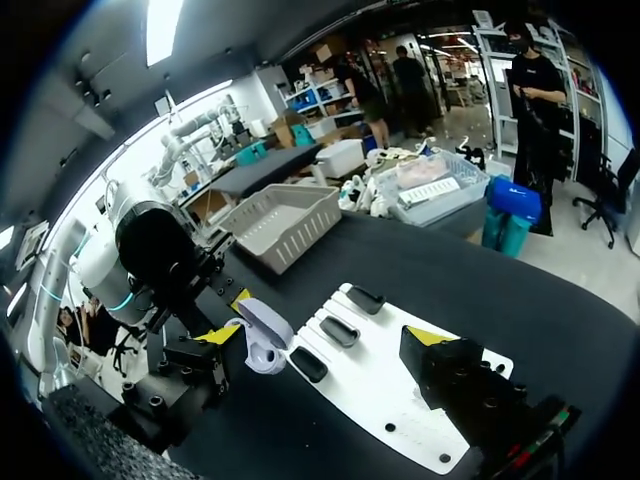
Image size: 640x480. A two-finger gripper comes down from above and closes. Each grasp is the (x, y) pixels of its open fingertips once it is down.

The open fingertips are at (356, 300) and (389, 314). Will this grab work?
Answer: No

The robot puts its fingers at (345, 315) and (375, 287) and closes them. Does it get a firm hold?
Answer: Yes

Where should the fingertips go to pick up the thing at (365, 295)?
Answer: [[361, 323], [381, 292]]

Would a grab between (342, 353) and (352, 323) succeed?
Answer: Yes

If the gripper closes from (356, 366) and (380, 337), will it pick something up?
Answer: No

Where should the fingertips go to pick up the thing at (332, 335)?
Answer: [[331, 349], [353, 323]]

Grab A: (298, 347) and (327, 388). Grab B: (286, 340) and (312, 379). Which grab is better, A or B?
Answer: A

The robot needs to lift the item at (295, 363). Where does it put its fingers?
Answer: [[299, 379], [325, 353]]

